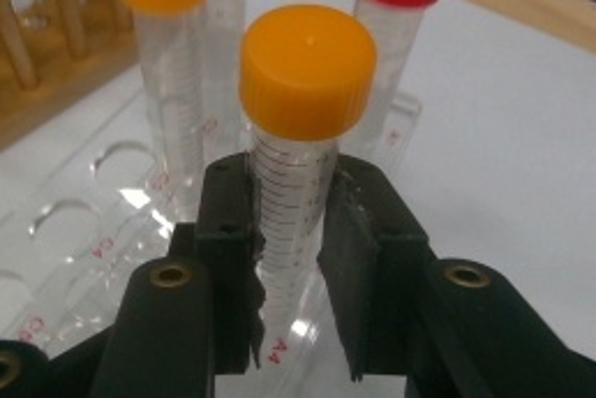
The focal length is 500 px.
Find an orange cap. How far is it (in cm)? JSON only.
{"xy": [306, 49], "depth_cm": 6.4}
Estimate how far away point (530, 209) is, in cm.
21.8
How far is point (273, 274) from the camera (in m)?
0.097
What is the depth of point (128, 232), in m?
0.128
